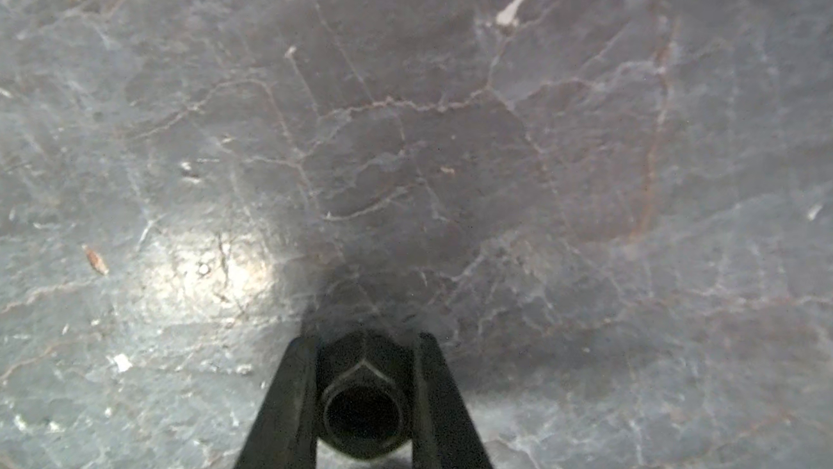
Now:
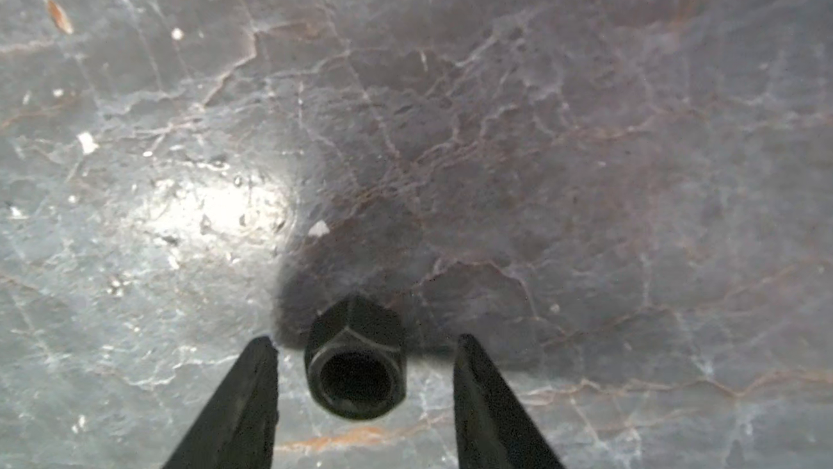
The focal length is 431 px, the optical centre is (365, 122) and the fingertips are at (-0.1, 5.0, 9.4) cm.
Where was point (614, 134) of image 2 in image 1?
[594, 325]
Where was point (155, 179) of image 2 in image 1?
[186, 389]
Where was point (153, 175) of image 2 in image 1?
[184, 386]
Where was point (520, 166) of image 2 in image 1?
[516, 356]
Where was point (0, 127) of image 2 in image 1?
[40, 355]
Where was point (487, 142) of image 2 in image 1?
[485, 339]
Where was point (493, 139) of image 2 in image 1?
[490, 336]
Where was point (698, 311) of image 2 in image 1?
[687, 465]
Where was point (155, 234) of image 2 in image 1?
[187, 436]
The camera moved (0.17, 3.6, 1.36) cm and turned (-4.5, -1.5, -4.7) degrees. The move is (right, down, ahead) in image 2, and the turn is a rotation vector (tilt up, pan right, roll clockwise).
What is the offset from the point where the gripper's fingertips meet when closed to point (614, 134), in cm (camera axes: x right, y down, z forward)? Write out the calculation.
In image 1: (594, 325)
Lens distortion: small
Without the rotation = (594, 325) rotated by (4.5, 1.5, 4.7) degrees = (585, 305)
Disparity in y = 305 - 134 = 171 px
Pixels from centre = 305 - 122 = 183 px
Depth = (focal length × move down - pixels from centre × move ahead) / disparity = (431 × 3.6 - 183 × 1.36) / 171 = (1551.6 - 248.88) / 171 = 1302.72 / 171 = 7.6 cm
Right of the camera = (x - centre x) × depth / focal length = (614 - 365) × 7.6 / 431 = 4.4 cm
Down from the camera = (y - centre y) × depth / focal length = (134 - 122) × 7.6 / 431 = 0.2 cm
Offset = (right, down, depth) - fingertips = (4.4, 0.2, 7.6) - (-0.1, 5.0, 9.4) = (4.5, -4.8, -1.8) cm
Would closing now pinch that exact spot? no
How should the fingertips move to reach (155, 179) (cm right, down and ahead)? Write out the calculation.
In image 1: (186, 389)
Lens distortion: small, but non-square pixels can throw off triangulation
Estimated depth ≈ 9.4 cm
Right of the camera = (x - centre x) × depth / focal length = (155 - 365) × 9.4 / 431 = -4.6 cm
Down from the camera = (y - centre y) × depth / focal length = (179 - 122) × 9.4 / 431 = 1.2 cm
Offset = (right, down, depth) - fingertips = (-4.6, 1.2, 9.4) - (-0.1, 5.0, 9.4) = (-4.5, -3.8, 0.0) cm
Would closing now pinch that exact spot? no
